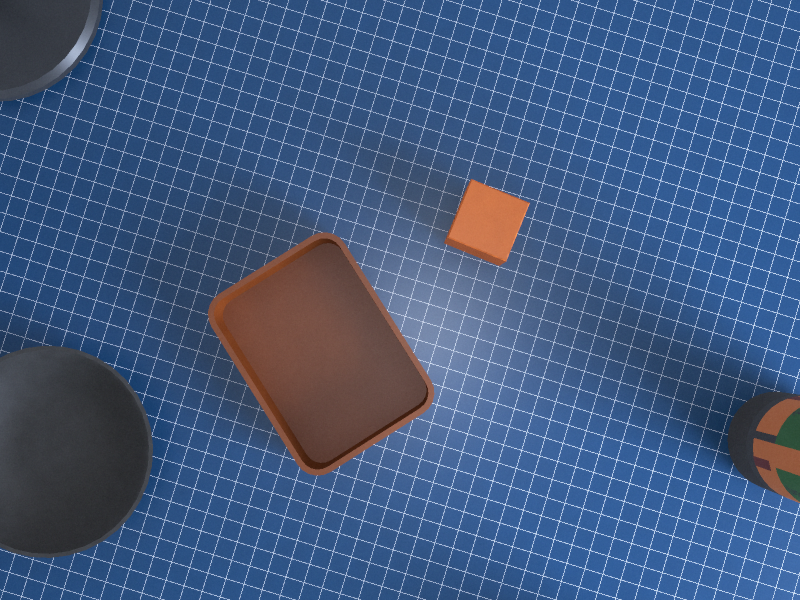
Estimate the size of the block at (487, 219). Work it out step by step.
True size ≈ 5.0 cm
Edges: (474, 254), (499, 191)
Apparent size = sqrt((499 - 474)^2 + (254 - 191)^2) = 68 px
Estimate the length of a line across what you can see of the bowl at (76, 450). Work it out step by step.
True size ≈ 14.8 cm
Edges: (76, 350), (76, 552)
Apparent size = 552 - 350 = 202 px
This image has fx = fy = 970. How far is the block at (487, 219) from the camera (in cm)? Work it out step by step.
Distance = focal length * true size / apparent size = 970 * 5.0 / 68 = 71.3 cm
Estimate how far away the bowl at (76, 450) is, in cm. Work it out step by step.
Distance = focal length * true size / apparent size = 970 * 14.8 / 202 = 71.1 cm
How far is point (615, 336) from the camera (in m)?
0.754
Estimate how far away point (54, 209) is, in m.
0.753
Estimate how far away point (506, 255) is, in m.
0.708
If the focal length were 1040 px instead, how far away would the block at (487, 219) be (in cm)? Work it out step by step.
Distance = focal length * true size / apparent size = 1040 * 5.0 / 68 = 76.5 cm
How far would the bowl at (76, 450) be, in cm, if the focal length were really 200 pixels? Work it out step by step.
Distance = focal length * true size / apparent size = 200 * 14.8 / 202 = 14.7 cm
